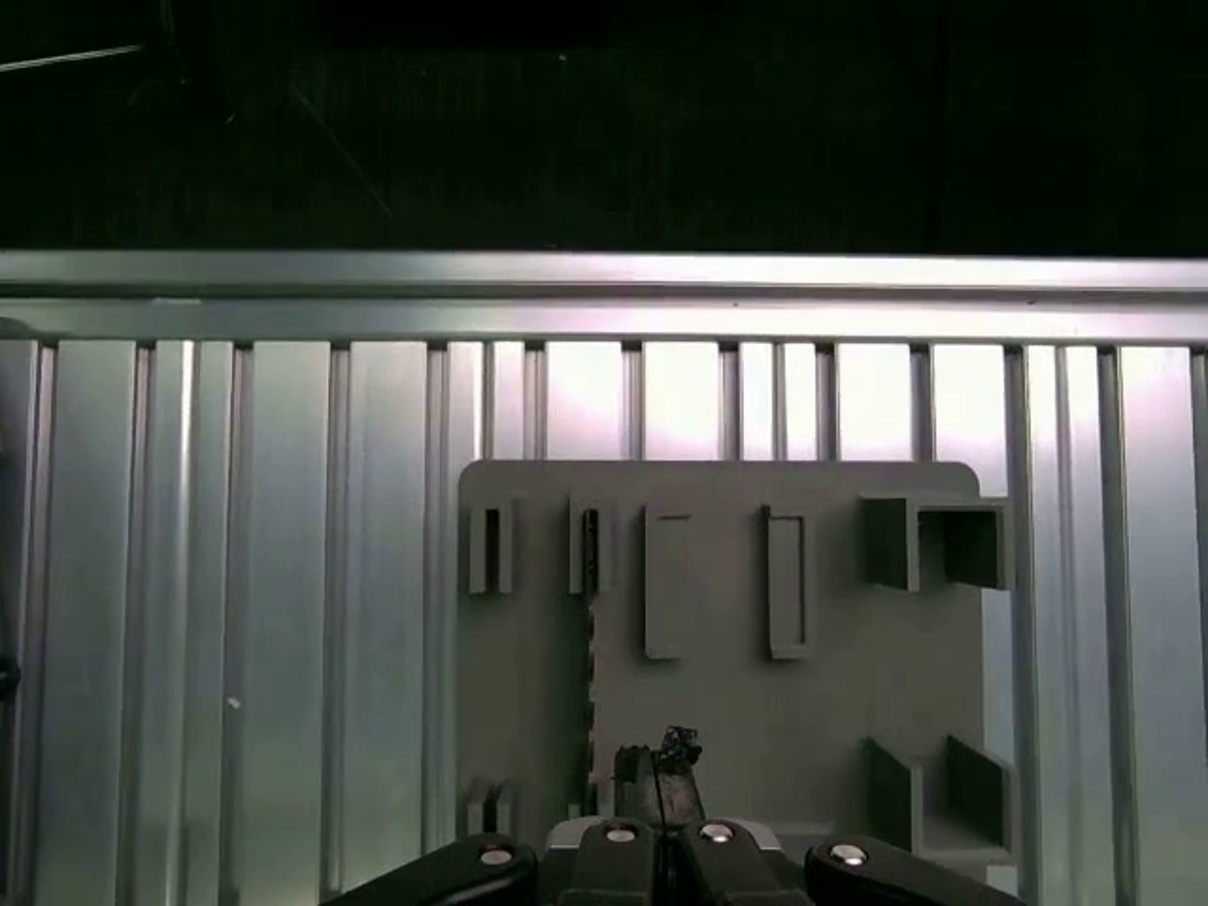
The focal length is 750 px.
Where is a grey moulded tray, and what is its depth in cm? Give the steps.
Pixel: (778, 608)
Opposite edges: (458, 664), (979, 666)
Size in the image = √((979 − 458)² + (666 − 664)²) = 521 px
Actual size ≈ 20.5 cm
Distance from the camera = focal length × actual size ÷ size in the image = 750 × 20.5 ÷ 521 = 29.5 cm
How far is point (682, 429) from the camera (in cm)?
30.3
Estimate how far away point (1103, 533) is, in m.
0.30
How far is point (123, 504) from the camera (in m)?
0.29
